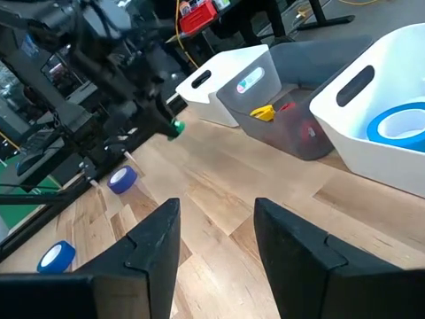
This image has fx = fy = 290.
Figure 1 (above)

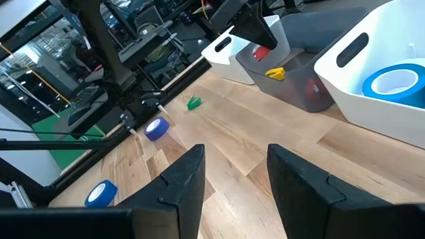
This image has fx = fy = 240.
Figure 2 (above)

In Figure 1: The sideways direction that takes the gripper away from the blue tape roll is left.
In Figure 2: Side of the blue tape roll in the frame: right.
